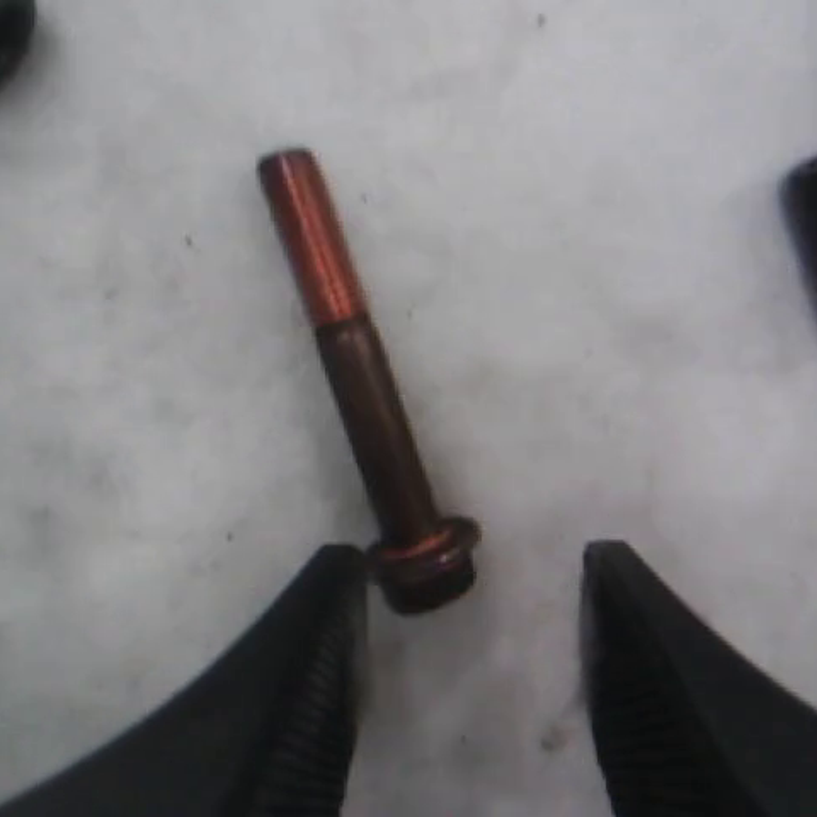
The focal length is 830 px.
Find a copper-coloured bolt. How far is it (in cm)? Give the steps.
Location: (422, 557)
Edge pixels: (312, 155), (442, 605)
Span in the image = sqrt((442 - 312)**2 + (605 - 155)**2) = 468 px
Physical span ~ 7.0 cm
Depth = focal length * physical span / span in the image = 830 * 7.0 / 468 = 12.4 cm
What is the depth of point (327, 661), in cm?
9.0
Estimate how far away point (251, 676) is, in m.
0.081
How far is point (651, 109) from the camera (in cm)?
13.5
